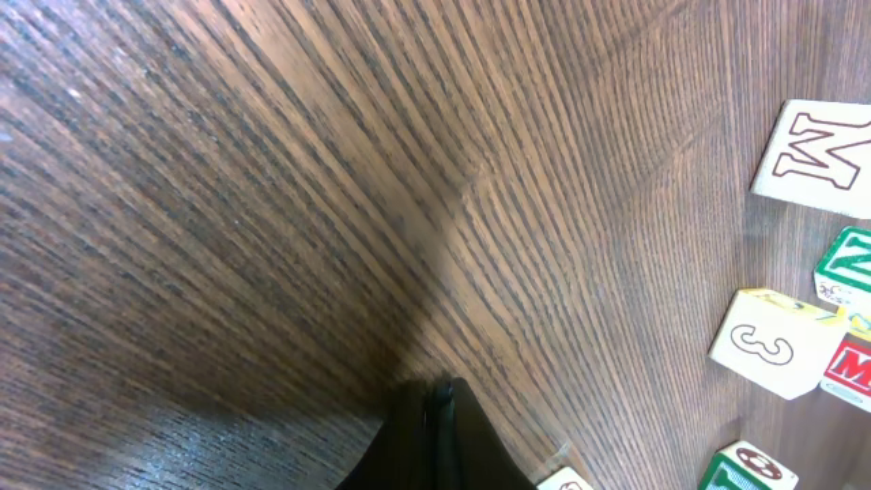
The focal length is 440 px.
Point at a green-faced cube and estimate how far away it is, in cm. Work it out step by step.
Location: (841, 274)
Edges: (843, 230), (843, 305)
Size in pixels = 305 − 230 = 75 px
True size ≈ 3.7 cm
Distance = focal length × true size / size in pixels = 440 × 3.7 / 75 = 21.7 cm
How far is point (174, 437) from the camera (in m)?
0.071
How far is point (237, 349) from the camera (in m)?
0.071
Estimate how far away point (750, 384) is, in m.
0.227
